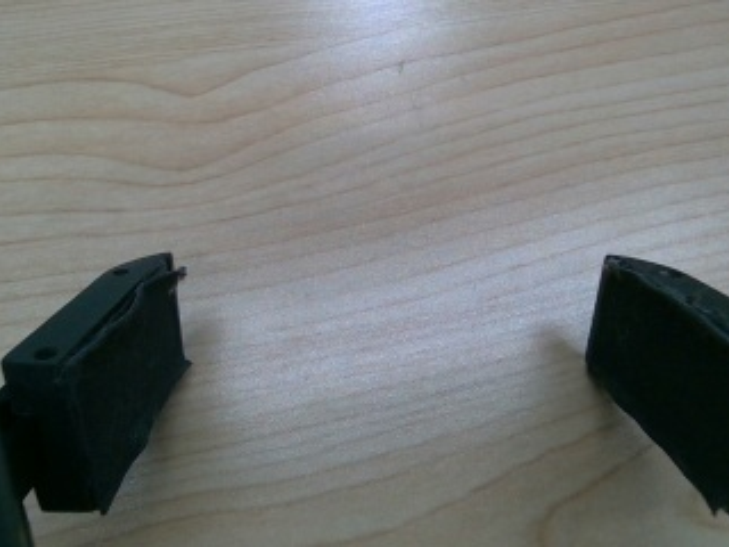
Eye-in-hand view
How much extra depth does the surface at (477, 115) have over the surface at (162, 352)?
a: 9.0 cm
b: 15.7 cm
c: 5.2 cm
c
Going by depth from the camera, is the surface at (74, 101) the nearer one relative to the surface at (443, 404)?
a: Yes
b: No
b
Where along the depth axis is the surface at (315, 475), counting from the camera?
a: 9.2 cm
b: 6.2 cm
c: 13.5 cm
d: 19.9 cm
a
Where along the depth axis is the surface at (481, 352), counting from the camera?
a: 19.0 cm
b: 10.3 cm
b
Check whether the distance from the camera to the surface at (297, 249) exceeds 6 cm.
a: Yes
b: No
a
